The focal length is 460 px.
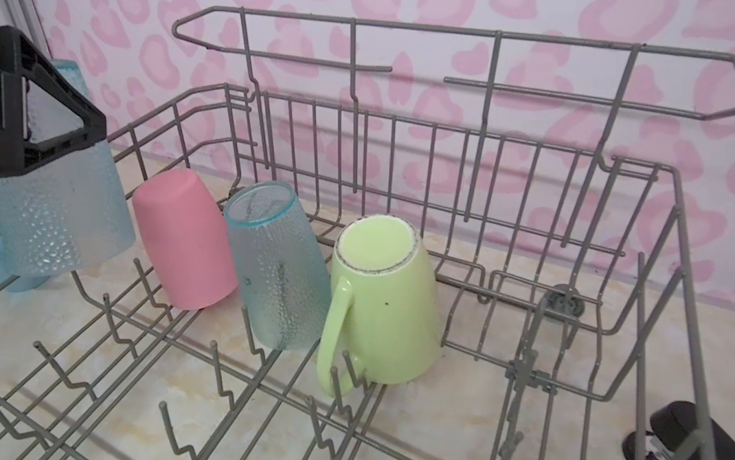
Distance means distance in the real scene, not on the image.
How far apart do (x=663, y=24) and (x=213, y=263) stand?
0.441 meters

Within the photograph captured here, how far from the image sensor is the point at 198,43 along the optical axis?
0.607 meters

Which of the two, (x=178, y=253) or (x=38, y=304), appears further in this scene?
(x=38, y=304)

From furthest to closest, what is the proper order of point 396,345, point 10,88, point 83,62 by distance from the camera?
1. point 83,62
2. point 396,345
3. point 10,88

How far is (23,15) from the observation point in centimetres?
65.5

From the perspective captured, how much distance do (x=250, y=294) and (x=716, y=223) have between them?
0.467 m

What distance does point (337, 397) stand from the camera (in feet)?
1.076

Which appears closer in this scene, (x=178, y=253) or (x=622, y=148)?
(x=178, y=253)

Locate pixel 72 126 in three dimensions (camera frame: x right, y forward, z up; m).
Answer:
(-0.173, 0.251, 0.057)

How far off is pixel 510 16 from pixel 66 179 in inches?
16.47

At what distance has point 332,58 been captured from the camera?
55.7cm

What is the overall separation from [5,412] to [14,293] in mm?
152

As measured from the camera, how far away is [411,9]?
503 millimetres

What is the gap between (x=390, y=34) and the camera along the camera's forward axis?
521mm

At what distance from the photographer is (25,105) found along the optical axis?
0.206 meters

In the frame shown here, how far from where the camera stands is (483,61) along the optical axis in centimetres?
50.6

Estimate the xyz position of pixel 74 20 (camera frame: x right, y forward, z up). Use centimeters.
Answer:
(-44.4, 65.5, 29.6)

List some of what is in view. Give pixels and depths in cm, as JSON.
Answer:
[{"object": "teal tumbler", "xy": [62, 212], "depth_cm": 26.2}, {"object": "dish rack", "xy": [437, 36], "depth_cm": 50.8}]
